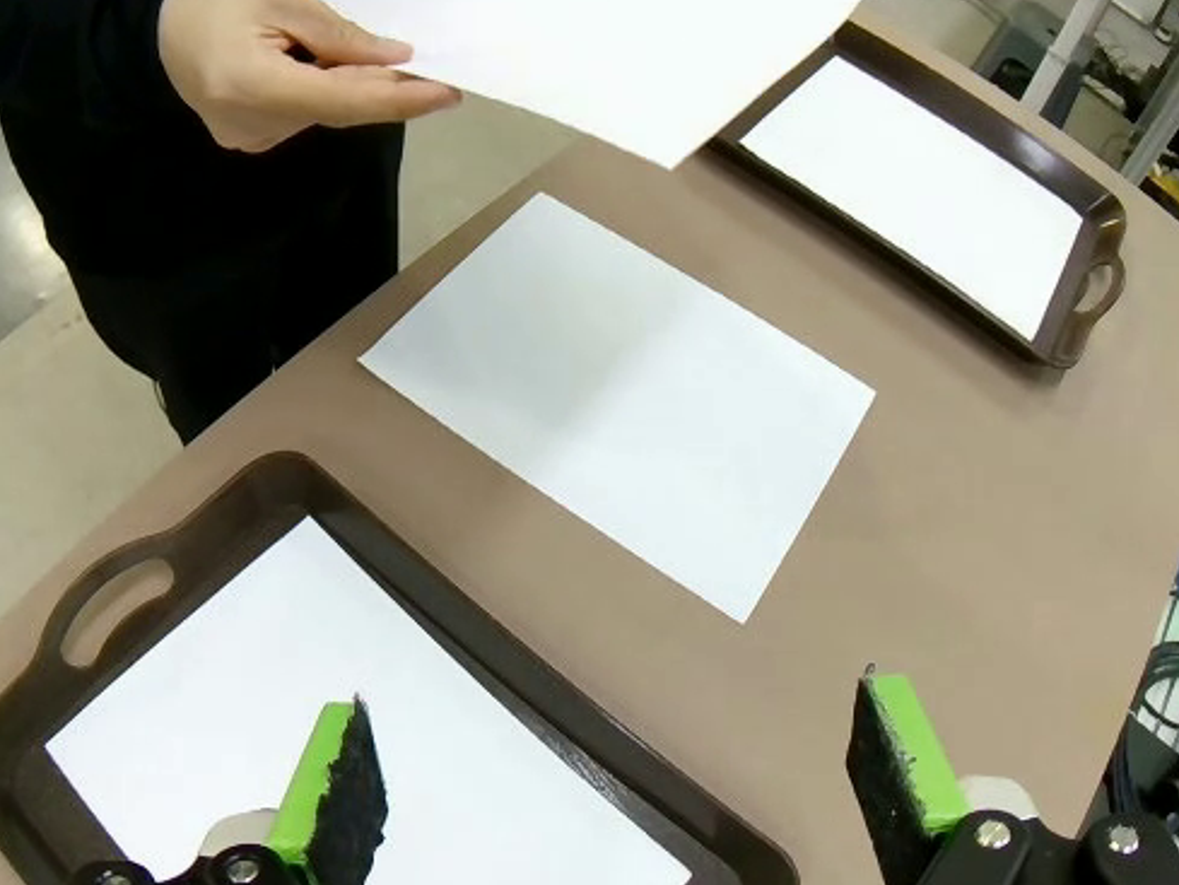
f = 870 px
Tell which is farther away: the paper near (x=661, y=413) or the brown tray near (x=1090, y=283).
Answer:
brown tray
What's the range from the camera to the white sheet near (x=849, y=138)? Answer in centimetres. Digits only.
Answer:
73.3
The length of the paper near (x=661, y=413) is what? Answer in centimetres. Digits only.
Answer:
29.6
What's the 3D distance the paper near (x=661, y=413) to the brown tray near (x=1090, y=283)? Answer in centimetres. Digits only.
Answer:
45.2
